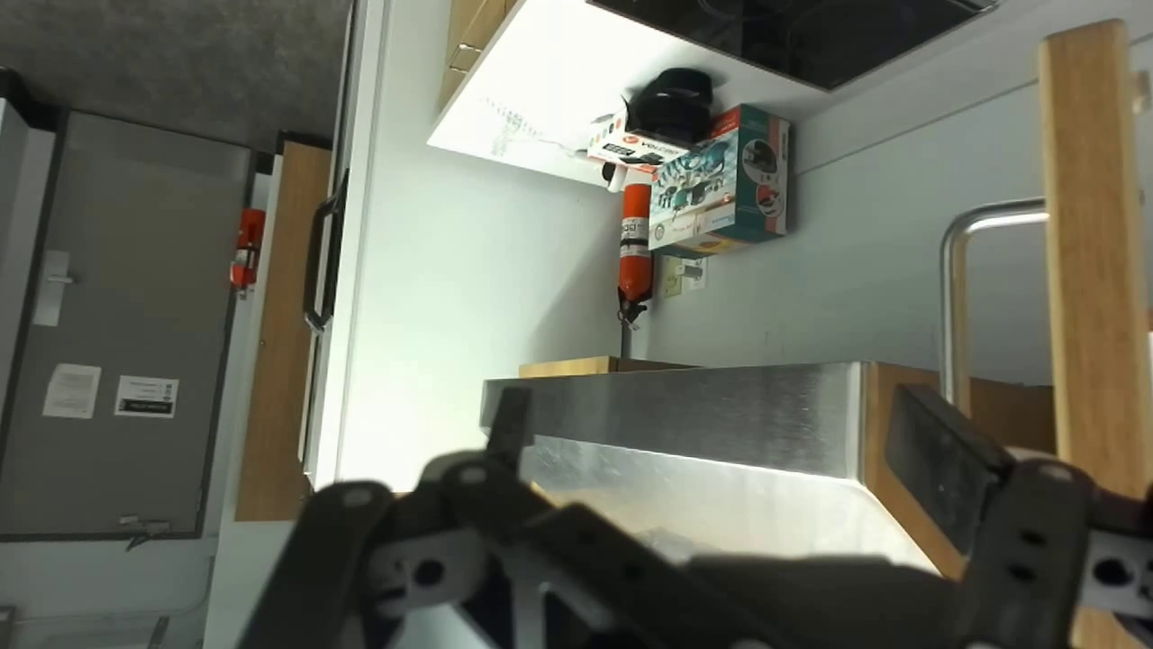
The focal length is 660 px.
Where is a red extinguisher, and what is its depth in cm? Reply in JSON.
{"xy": [636, 262], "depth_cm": 172.2}
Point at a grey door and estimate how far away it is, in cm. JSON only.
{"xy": [154, 297], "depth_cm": 392.2}
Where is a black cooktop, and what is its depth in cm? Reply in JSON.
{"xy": [793, 37], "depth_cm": 104.3}
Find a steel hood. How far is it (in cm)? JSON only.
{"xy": [667, 406], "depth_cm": 59.8}
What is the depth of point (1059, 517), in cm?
9.7
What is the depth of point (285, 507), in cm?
346.9
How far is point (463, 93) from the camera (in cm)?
133.5
